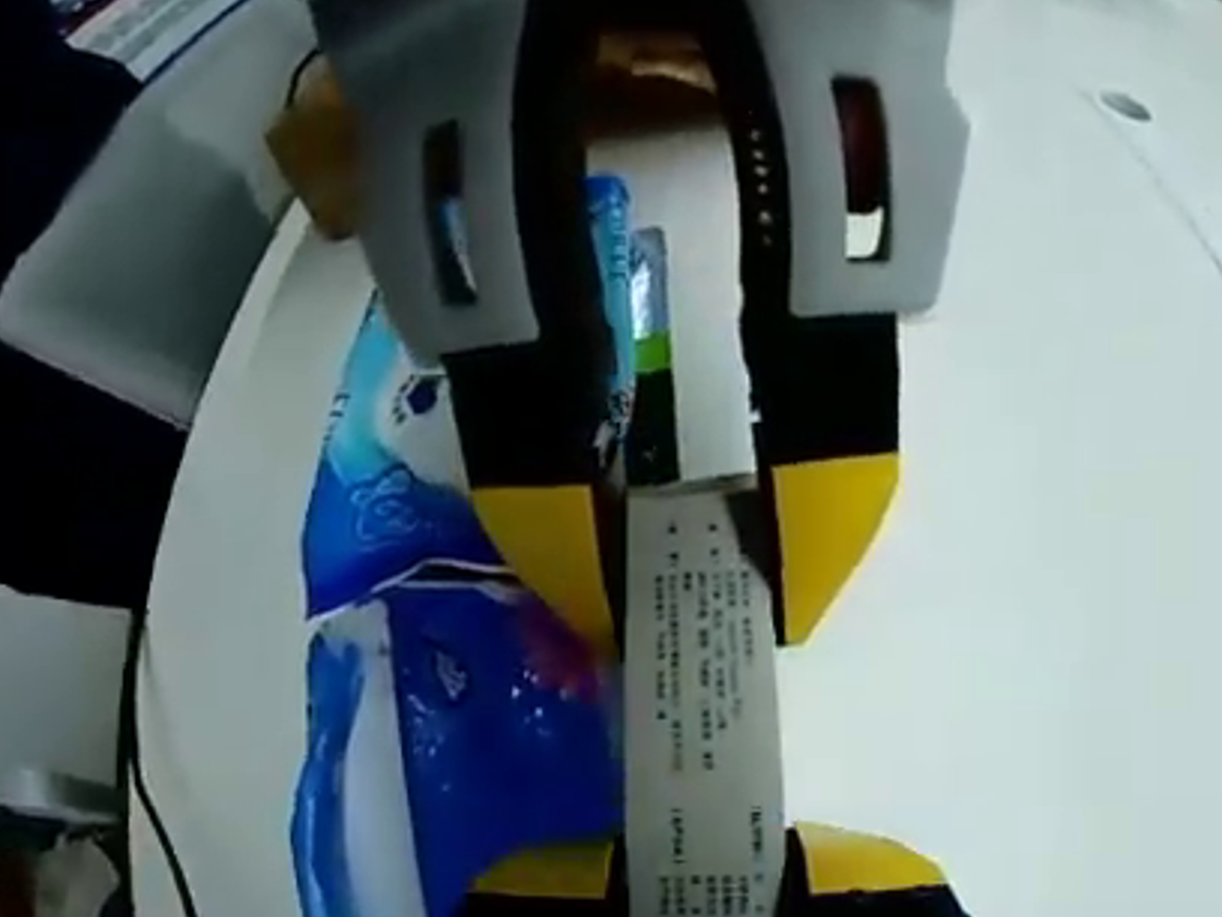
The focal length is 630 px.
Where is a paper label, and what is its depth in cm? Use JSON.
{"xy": [696, 678], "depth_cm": 11.9}
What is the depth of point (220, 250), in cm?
29.9
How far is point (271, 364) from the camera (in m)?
0.27
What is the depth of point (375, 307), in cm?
22.5
